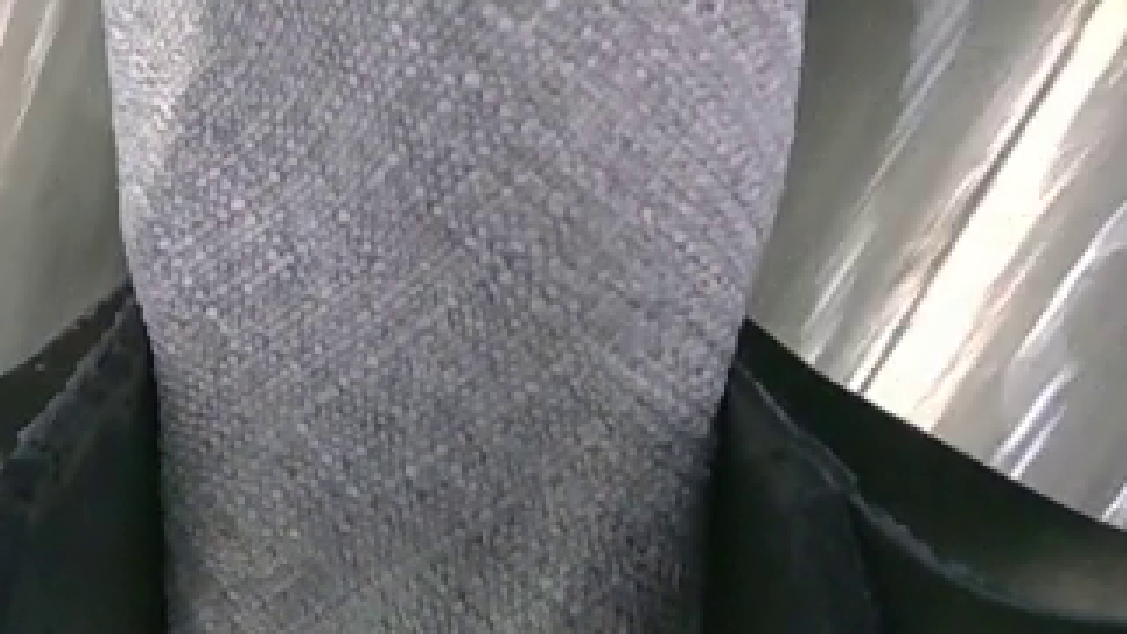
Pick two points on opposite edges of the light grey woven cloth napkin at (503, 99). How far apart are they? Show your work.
Actual size ≈ 5.5 cm
Endpoints: (117, 99), (792, 99)
Size in the image = 792 - 117 = 675 px
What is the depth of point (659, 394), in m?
0.11
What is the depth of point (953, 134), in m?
0.14
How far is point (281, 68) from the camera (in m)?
0.10
